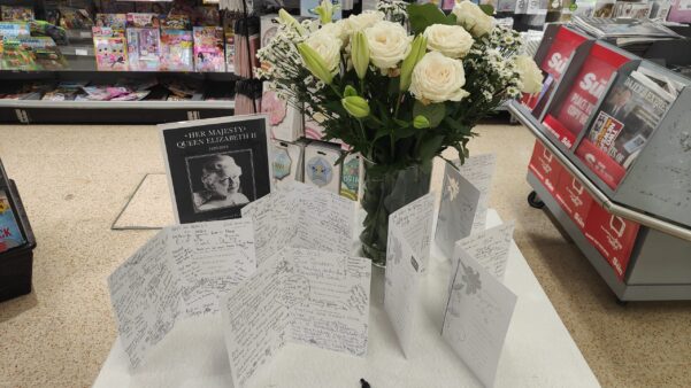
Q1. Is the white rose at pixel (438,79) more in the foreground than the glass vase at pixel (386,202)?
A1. Yes

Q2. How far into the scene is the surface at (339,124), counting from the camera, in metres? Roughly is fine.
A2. 1.27m

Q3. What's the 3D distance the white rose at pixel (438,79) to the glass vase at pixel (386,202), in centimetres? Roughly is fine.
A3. 33cm

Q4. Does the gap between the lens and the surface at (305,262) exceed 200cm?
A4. No

